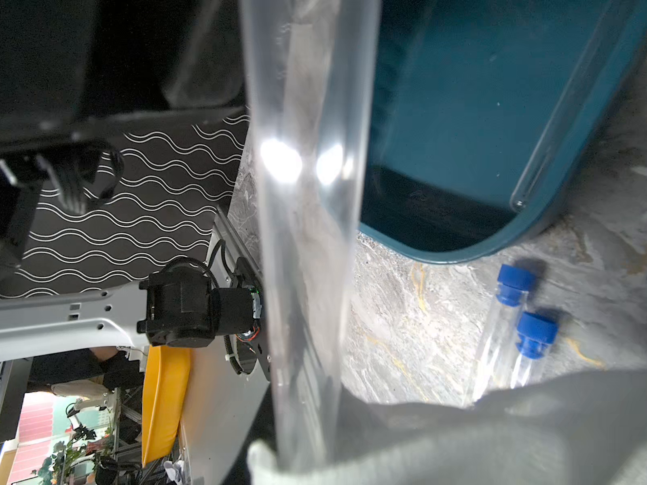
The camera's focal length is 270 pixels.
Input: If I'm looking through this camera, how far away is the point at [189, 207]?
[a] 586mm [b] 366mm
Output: a
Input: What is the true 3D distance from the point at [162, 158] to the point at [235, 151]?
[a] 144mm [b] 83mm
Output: a
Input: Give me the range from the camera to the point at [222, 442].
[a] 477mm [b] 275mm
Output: a
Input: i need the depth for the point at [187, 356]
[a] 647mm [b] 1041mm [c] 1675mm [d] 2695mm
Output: a
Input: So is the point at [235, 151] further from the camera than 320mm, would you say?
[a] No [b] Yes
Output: b
